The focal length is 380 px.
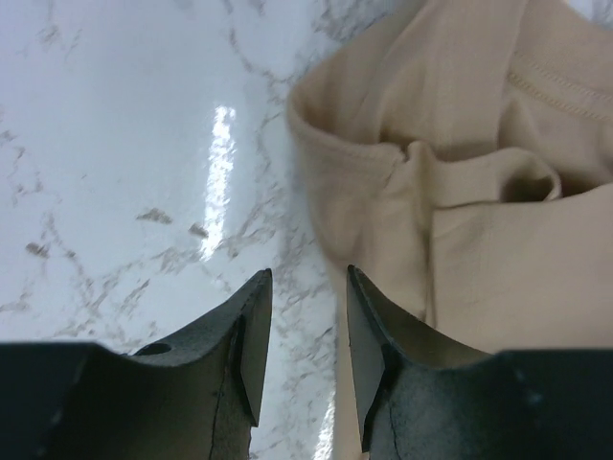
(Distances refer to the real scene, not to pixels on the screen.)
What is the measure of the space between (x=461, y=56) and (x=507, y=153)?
39mm

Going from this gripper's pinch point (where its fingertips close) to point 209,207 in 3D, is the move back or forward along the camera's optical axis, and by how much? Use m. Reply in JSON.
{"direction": "forward", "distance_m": 0.022}

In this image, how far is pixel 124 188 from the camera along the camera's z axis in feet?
0.552

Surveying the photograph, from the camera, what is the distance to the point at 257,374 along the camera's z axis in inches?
4.27

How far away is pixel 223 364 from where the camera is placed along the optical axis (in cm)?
7.0

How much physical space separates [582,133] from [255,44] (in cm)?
14.2

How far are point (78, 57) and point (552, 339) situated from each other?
246 mm

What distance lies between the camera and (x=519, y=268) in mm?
157

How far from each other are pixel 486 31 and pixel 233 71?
95mm

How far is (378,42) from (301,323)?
0.134 meters

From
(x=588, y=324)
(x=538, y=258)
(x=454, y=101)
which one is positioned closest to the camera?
(x=454, y=101)

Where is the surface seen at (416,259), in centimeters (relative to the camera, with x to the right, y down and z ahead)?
(4.4, 1.2, 15.9)

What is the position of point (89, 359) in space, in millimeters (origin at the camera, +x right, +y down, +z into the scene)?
(-20, 12, 34)

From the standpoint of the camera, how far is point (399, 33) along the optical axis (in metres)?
0.136

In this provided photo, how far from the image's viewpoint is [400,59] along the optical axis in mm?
131

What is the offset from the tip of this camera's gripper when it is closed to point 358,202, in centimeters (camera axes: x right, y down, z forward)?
(2.0, -3.0, 0.1)

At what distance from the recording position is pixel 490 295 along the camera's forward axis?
16.3 cm

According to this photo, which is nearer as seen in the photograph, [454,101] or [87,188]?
[454,101]

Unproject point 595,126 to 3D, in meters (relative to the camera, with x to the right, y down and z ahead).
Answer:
(0.121, -0.044, 0.158)

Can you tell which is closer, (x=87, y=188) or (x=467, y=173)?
(x=467, y=173)

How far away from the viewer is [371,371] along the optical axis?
8.9 cm

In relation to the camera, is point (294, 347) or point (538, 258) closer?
point (538, 258)

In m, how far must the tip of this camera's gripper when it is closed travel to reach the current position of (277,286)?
0.041

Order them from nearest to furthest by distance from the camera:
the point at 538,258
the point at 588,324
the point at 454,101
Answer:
the point at 454,101 → the point at 538,258 → the point at 588,324

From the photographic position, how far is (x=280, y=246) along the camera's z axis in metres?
0.179

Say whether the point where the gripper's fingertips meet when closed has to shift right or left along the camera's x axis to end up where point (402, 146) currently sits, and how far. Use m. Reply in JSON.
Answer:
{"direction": "right", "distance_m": 0.036}

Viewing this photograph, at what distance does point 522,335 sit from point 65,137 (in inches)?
8.91
